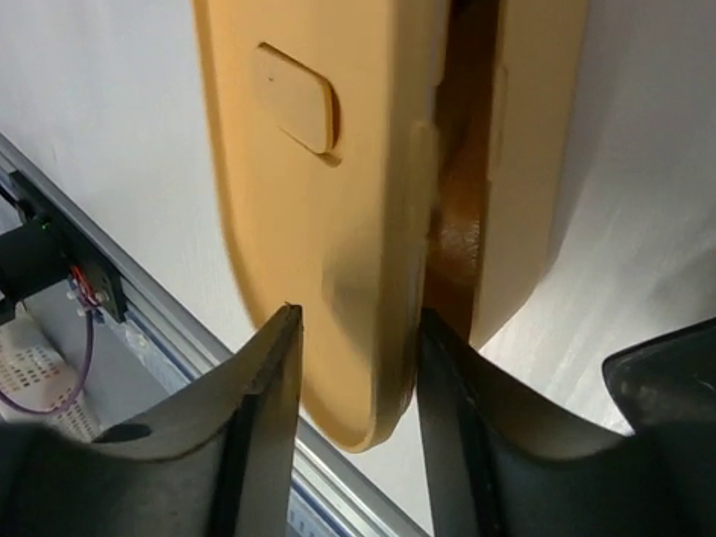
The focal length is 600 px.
**At what distance from the camera does the spot at (464, 284) appear?**
The camera is separated from the spot at (464, 284) by 146 mm.

**Can you tell how far the spot at (120, 23) is from the camera?**
From where the picture was taken, the spot at (120, 23) is about 300 mm away.

**Please give distance of the spot at (464, 284) from the spot at (141, 393).**
Taking depth into account, the spot at (464, 284) and the spot at (141, 393) are 569 mm apart.

**what depth is the spot at (578, 340) at**
The spot at (578, 340) appears at a camera distance of 187 mm.

**Distance from camera: which is greater, the spot at (102, 117) or the spot at (141, 393)?**
Between the spot at (141, 393) and the spot at (102, 117), the one that lies farther from the camera is the spot at (141, 393).

